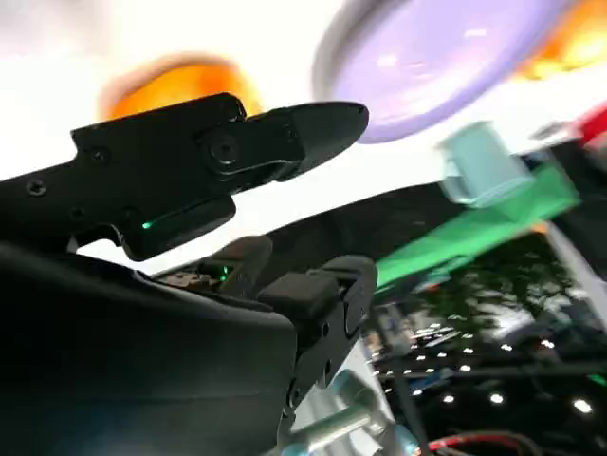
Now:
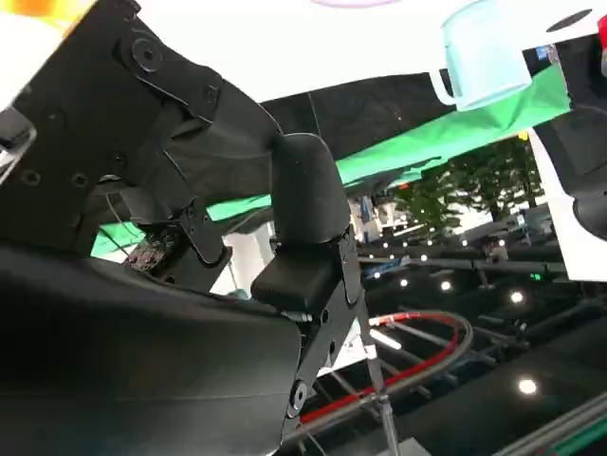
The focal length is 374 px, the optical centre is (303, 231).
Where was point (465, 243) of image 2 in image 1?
[507, 348]
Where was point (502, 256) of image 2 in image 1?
[553, 360]
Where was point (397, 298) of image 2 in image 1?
[445, 418]
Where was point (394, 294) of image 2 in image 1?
[440, 413]
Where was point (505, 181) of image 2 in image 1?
[537, 277]
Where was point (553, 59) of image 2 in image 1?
[552, 160]
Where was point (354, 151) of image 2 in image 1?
[382, 256]
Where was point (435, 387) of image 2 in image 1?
out of view
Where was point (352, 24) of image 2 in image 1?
[376, 150]
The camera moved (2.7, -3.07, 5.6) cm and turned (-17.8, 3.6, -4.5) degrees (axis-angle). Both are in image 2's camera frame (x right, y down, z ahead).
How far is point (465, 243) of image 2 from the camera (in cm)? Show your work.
In image 1: (507, 348)
Lens distortion: small
With the camera's turn undone = (507, 348) rotated by (17.8, -3.6, 4.5) degrees = (464, 240)
Shift in y = 240 - 243 = -3 px, too small to triangulate
Depth ≈ 517.1 cm
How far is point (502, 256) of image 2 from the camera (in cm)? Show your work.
In image 1: (553, 360)
Lens distortion: small
With the camera's turn undone = (553, 360) rotated by (17.8, -3.6, 4.5) degrees = (501, 253)
Shift in y = 253 - 256 = -3 px, too small to triangulate
Depth ≈ 493.4 cm
